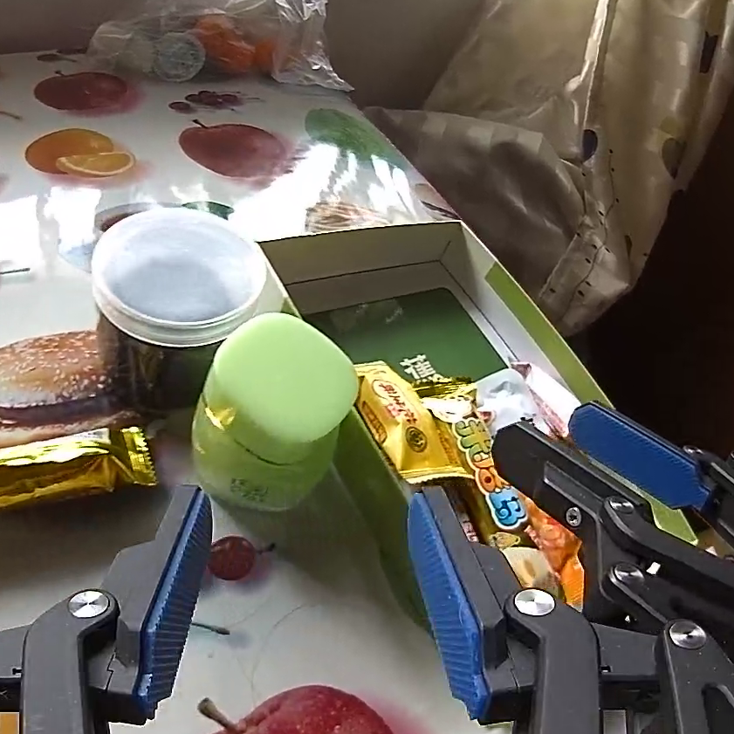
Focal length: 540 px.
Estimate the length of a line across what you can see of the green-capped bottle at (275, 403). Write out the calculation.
Physical span ≈ 7.4 cm
Endpoints: (235, 506), (306, 324)
Span in pixels = √((306 - 235)² + (506 - 324)²) = 195 px
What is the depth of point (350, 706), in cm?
17.3
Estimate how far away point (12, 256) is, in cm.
25.9
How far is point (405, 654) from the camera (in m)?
0.19
